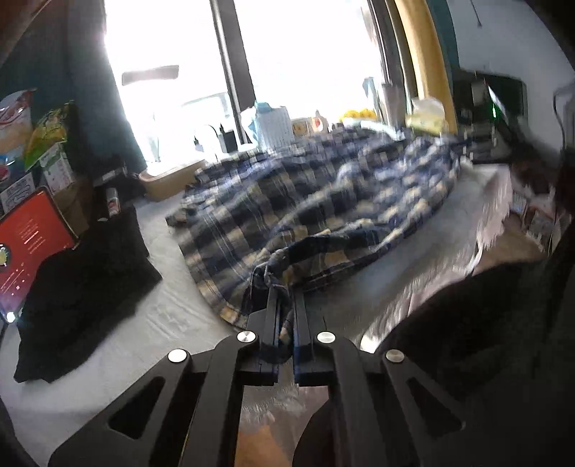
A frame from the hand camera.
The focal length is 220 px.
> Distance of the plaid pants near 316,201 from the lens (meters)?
0.217 m or so.
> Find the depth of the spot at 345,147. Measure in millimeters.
Maybe 396 mm.
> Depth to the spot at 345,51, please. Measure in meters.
1.488 m, roughly.
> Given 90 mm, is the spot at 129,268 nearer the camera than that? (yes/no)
No
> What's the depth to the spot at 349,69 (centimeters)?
Around 161.0 cm.
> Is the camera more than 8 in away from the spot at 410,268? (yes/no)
No
